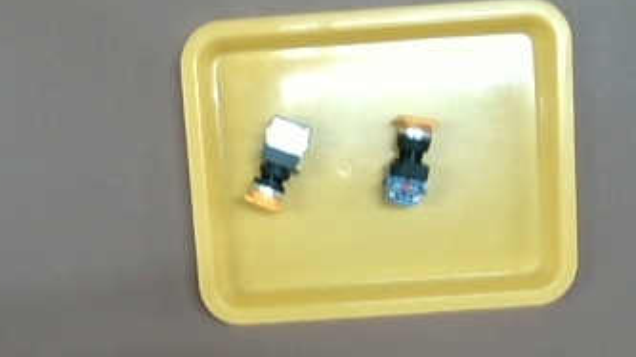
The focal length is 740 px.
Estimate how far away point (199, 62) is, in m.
0.634
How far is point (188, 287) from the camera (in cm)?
68.5
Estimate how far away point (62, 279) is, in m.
0.689
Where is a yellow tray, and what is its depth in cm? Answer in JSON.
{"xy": [486, 67], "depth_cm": 65.4}
